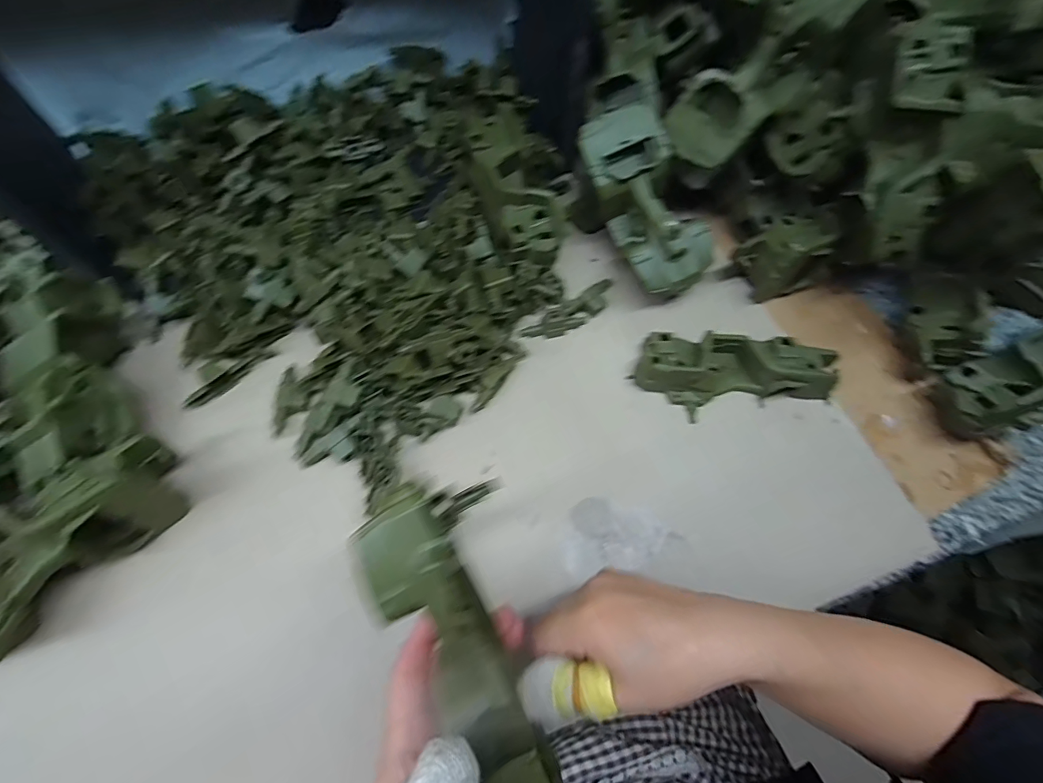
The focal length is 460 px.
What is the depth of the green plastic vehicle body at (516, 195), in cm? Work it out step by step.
Endpoints: (486, 119), (544, 265)
Real size ≈ 15.7 cm
Size in the image = √((544 - 486)² + (265 - 119)²) = 157 px
Depth = focal length · real size / size in the image = 460 · 15.7 / 157 = 46.0 cm
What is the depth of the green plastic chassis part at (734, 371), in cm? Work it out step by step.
Endpoints: (630, 378), (837, 374)
Real size ≈ 18.9 cm
Size in the image = √((837 - 630)² + (378 - 374)²) = 207 px
Depth = focal length · real size / size in the image = 460 · 18.9 / 207 = 42.0 cm
